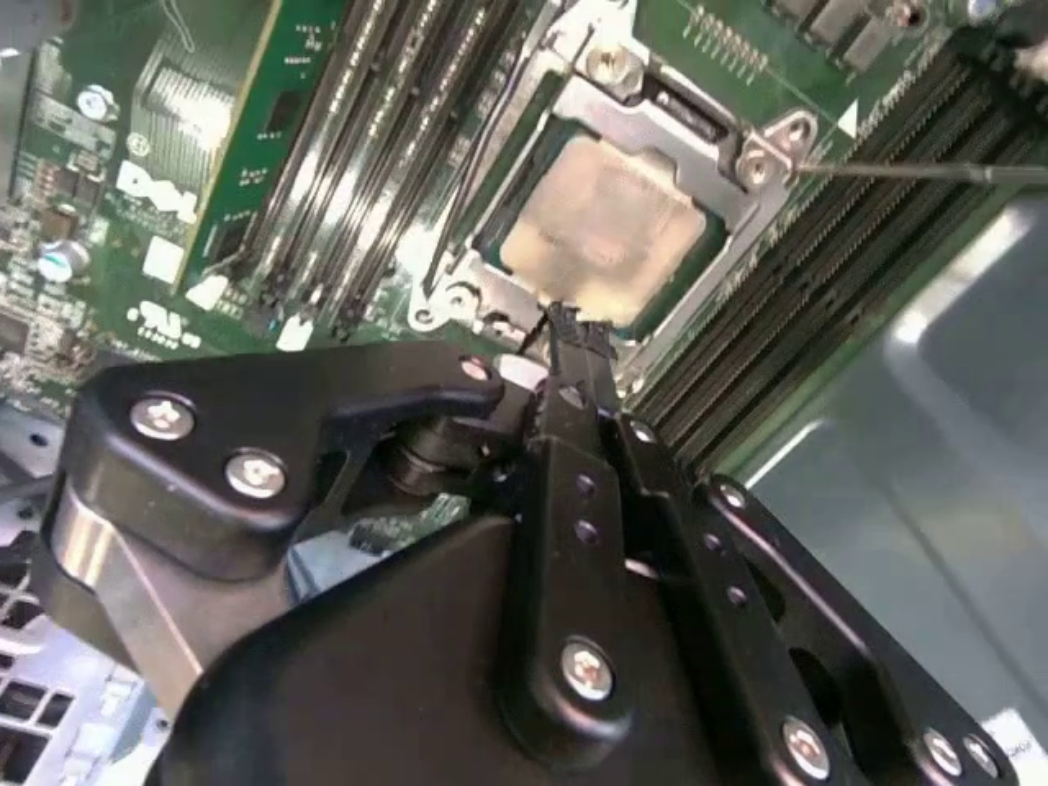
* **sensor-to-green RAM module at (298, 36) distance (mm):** 127
